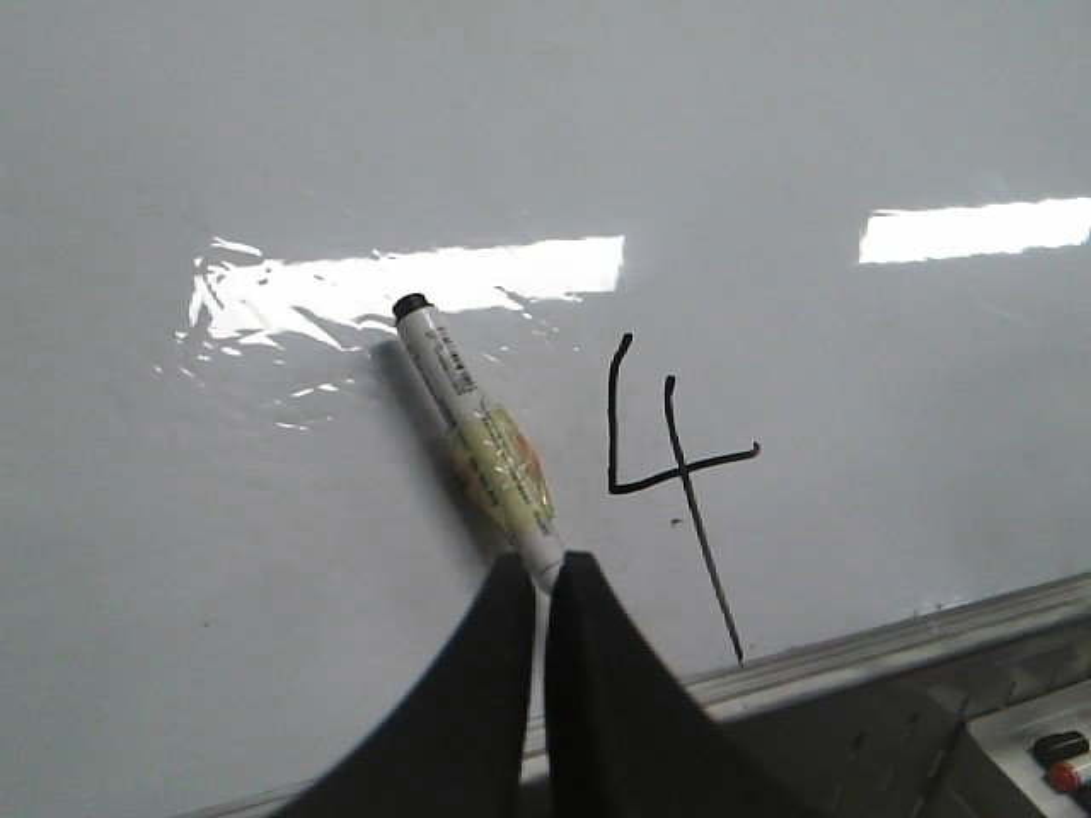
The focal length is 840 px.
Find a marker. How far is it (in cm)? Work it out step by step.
Pixel: (495, 459)
Edge pixels: (454, 458), (512, 420)
Span in pixels = sqrt((512 - 454)**2 + (458 - 420)**2) = 69 px
Physical span ~ 2.4 cm
Depth = focal length * physical span / span in pixels = 840 * 2.4 / 69 = 29.2 cm
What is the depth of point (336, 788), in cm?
6.3
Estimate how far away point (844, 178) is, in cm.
41.1
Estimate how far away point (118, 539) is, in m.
0.256
